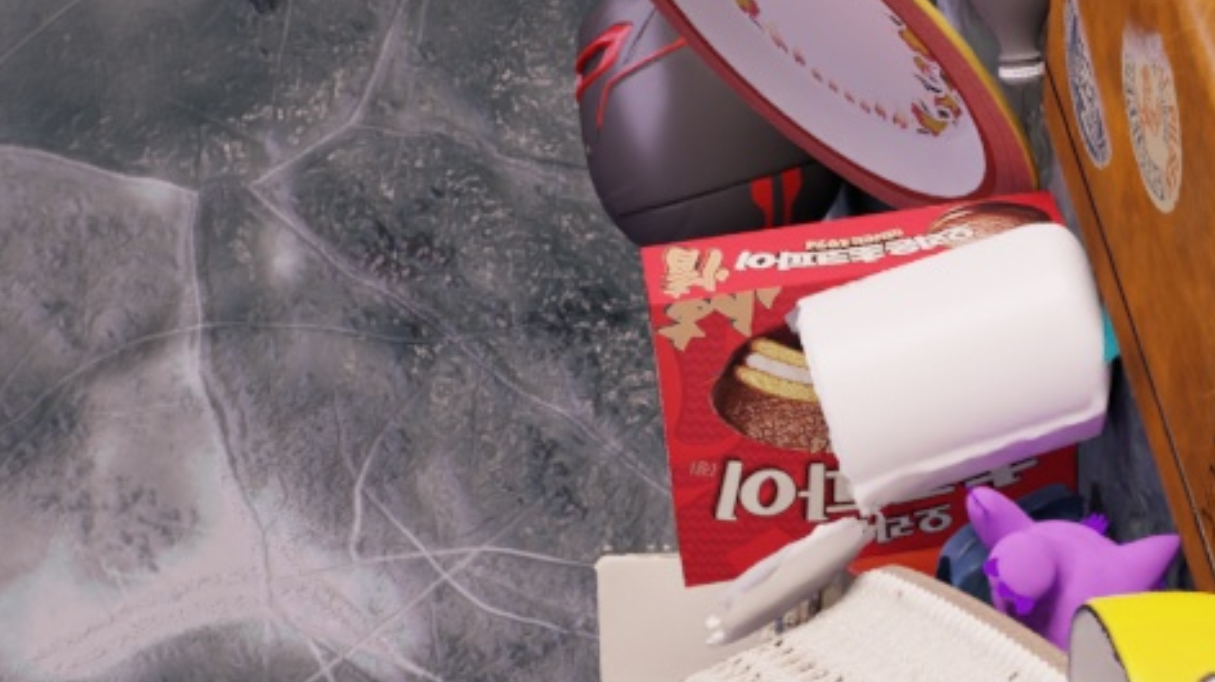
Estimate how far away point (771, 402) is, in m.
0.866
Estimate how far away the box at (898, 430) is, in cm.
79.9
